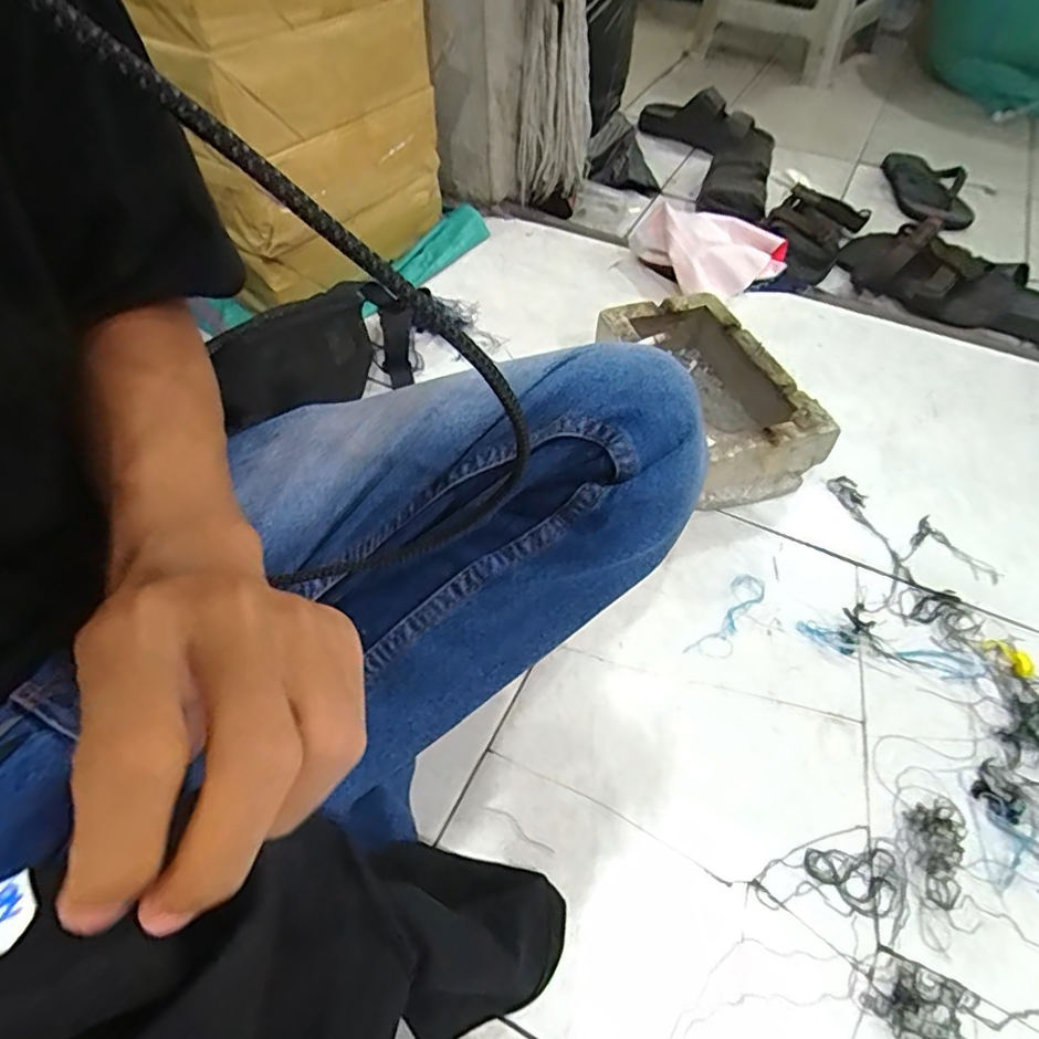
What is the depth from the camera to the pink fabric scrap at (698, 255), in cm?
81.6
